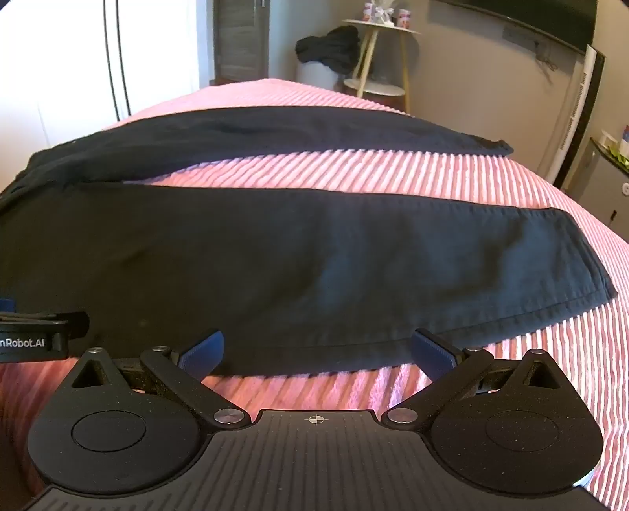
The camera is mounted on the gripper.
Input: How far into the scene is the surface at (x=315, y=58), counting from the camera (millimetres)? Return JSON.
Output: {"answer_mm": 1633}
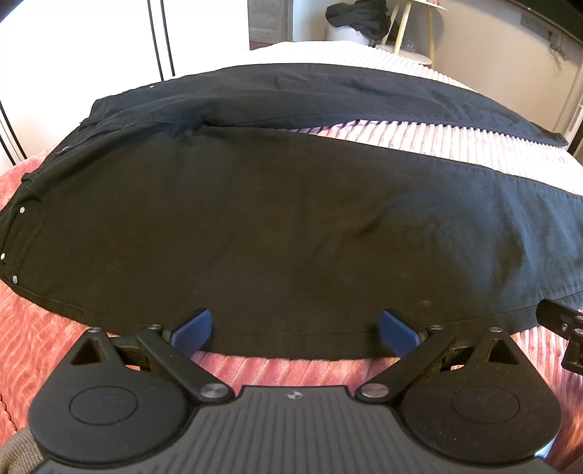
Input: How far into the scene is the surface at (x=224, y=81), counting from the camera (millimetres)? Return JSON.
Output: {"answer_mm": 329}
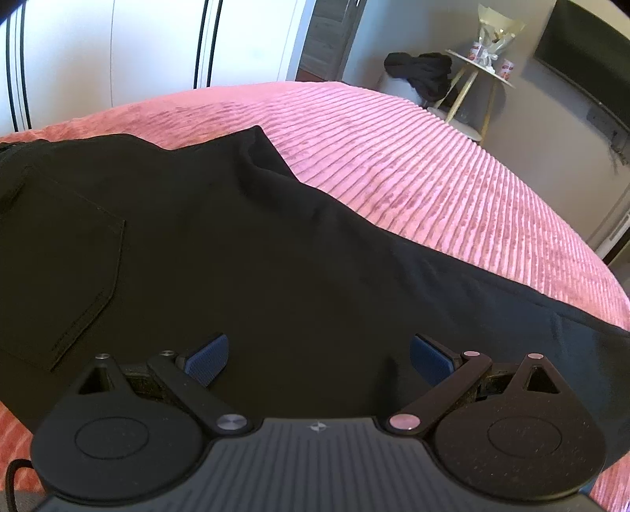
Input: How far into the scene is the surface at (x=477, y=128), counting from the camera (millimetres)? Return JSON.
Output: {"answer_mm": 1615}
